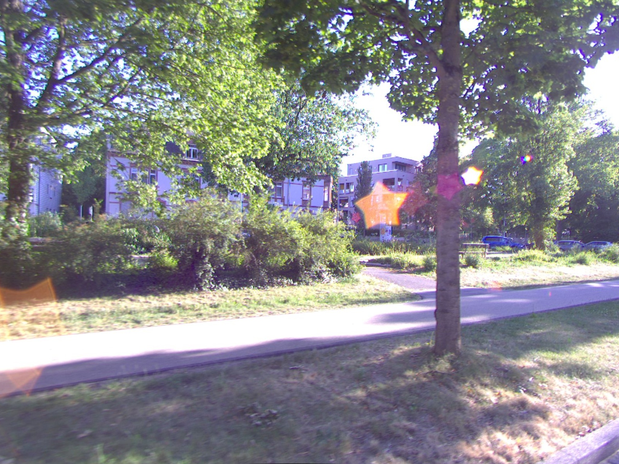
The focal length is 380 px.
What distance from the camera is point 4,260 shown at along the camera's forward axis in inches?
252

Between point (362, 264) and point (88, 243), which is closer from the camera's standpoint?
point (88, 243)

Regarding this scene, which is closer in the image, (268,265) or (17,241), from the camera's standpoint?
(17,241)

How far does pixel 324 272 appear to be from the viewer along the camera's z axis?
1023 centimetres

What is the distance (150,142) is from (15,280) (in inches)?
184

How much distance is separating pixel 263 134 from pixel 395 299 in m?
3.91

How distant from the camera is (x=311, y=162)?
114ft

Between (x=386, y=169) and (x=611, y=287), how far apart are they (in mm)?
66113

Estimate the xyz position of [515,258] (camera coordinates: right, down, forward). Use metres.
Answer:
(8.59, 1.07, 16.20)

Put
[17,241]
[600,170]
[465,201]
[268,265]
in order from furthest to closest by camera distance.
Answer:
[465,201], [600,170], [268,265], [17,241]

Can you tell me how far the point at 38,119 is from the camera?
5498 millimetres

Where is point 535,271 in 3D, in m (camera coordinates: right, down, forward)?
(7.90, 1.34, 13.63)

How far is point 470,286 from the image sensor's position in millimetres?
9560

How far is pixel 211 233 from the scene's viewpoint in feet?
25.4

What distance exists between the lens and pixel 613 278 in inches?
504

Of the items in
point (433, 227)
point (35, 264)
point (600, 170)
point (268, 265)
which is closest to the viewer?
point (433, 227)

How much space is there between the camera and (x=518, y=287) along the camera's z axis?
32.0 ft

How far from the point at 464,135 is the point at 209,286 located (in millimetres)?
5438

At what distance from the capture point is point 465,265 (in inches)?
517

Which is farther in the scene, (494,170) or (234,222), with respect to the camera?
(494,170)

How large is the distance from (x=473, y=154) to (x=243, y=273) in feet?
185

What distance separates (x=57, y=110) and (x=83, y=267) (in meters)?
2.73

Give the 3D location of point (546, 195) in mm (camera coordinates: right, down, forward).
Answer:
(18788, -2827, 30963)
